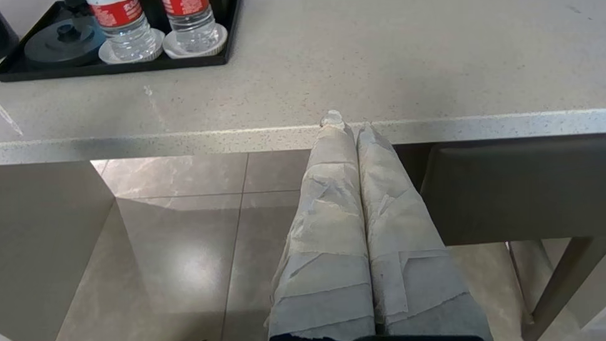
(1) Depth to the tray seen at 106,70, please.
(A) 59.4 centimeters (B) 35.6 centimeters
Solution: A
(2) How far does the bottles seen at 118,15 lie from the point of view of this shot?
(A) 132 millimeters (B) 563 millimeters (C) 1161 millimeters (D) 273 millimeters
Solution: B
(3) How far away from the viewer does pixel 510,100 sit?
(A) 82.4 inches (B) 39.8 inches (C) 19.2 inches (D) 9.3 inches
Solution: C
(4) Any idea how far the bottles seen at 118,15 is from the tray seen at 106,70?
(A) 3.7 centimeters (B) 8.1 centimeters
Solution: B
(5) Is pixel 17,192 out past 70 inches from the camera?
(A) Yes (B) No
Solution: B
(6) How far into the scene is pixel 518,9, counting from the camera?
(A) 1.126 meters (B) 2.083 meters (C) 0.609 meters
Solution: C
